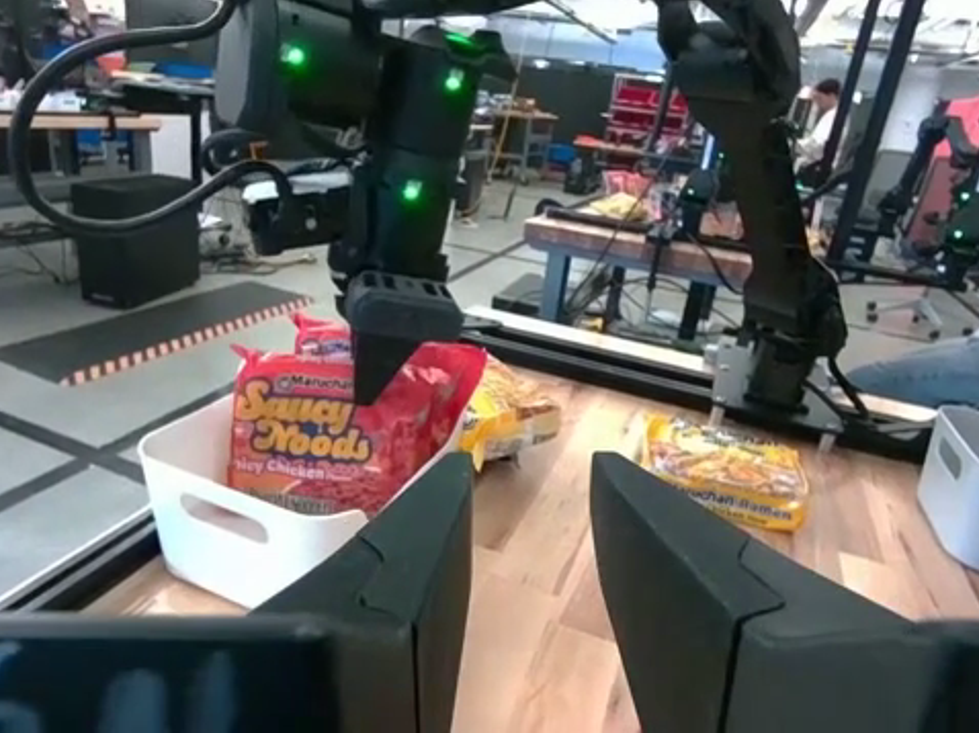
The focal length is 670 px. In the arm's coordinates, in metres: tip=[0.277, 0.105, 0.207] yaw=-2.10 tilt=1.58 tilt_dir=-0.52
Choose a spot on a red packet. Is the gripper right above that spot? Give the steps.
Red packet: at (314, 435)
Where the gripper would land: below the image
Offset right in the image ≈ -0.102 m
Offset up in the image ≈ 0.282 m
Image right, in the arm's axes = (cos(yaw), sin(yaw)) = (cos(-2.10), sin(-2.10)) = (-0.505, -0.863)
Image up, in the arm's axes = (-sin(yaw), cos(yaw)) = (0.863, -0.505)
Move = offset right · image right + offset up · image up = -0.102 · (-0.505, -0.863) + 0.282 · (0.863, -0.505) = (0.295, -0.054) m
Target = tip + move = (0.277, 0.105) + (0.295, -0.054) = (0.572, 0.051) m
Distance to move = √(0.295² + (-0.054)²) = 0.300 m
Lined up (within 0.02 m)? 0.300 ≥ 0.02, so no
